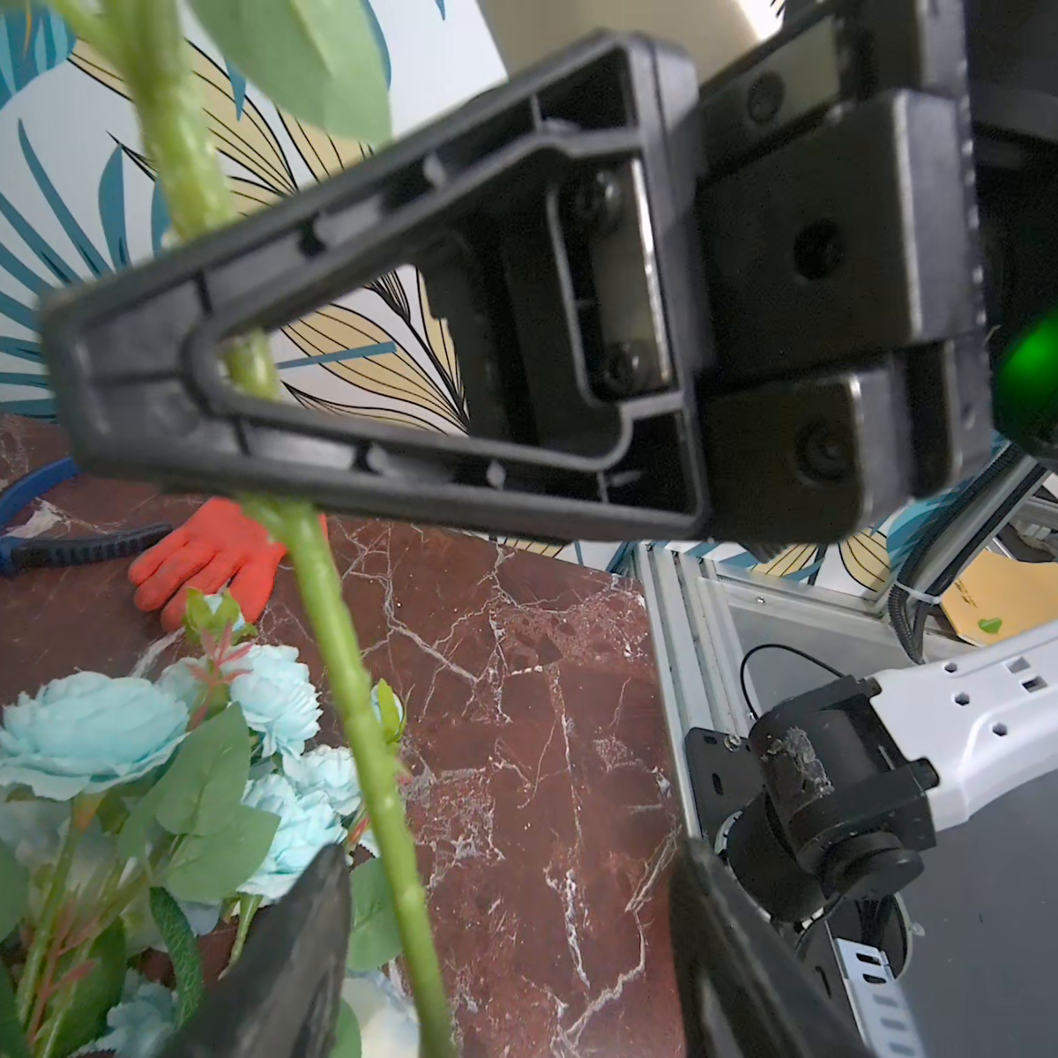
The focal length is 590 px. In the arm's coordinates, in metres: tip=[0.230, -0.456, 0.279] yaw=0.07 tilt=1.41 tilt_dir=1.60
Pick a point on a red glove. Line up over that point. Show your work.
Red glove: at (204, 558)
Going straight down, the gripper lands: below the picture
Offset right in the picture ≈ -0.179 m
Offset up in the picture ≈ 0.310 m
Picture right, in the arm's axes = (cos(yaw), sin(yaw)) = (cos(0.07), sin(0.07)) = (0.998, 0.070)
Picture up, in the arm's axes = (-sin(yaw), cos(yaw)) = (-0.070, 0.998)
Move = offset right × picture right + offset up × picture up = -0.179 × (0.998, 0.070) + 0.310 × (-0.070, 0.998) = (-0.200, 0.297) m
New position = tip + move = (0.230, -0.456) + (-0.200, 0.297) = (0.030, -0.159) m
Distance to move = √((-0.200)² + 0.297²) = 0.358 m
Lined up before moving (within 0.02 m)? 0.358 ≥ 0.02, so no
